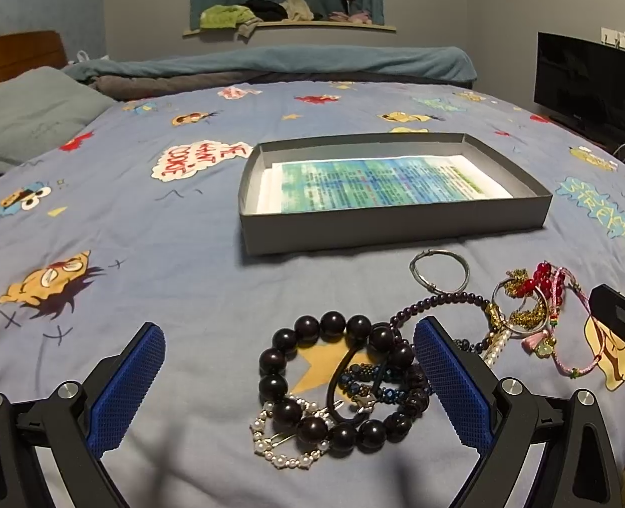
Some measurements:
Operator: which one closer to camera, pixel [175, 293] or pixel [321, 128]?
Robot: Closer: pixel [175, 293]
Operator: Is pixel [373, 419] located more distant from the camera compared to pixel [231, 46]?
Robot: no
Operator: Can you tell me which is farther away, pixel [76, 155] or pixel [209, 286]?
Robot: Pixel [76, 155] is deeper.
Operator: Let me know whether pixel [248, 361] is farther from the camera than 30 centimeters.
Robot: no
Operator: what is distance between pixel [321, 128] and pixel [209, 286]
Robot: approx 40.7 centimeters
